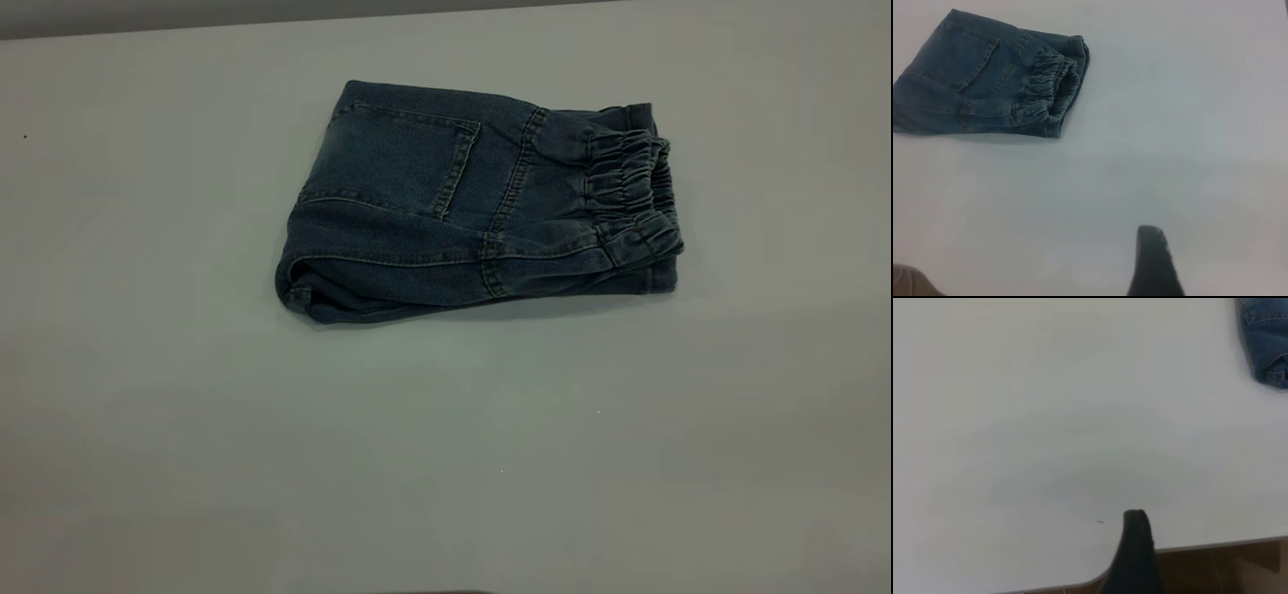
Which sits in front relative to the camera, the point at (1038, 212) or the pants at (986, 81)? The point at (1038, 212) is the nearer one.
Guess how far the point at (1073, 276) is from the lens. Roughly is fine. I'd say 40 cm.
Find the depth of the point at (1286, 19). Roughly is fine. I'd say 56 cm.
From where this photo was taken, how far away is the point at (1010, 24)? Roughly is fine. Maybe 63 cm.
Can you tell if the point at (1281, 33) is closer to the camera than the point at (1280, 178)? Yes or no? No.
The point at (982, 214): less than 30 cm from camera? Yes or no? No.
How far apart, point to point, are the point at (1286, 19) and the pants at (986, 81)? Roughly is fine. About 45 cm.
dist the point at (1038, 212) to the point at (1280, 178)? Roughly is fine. 28 cm
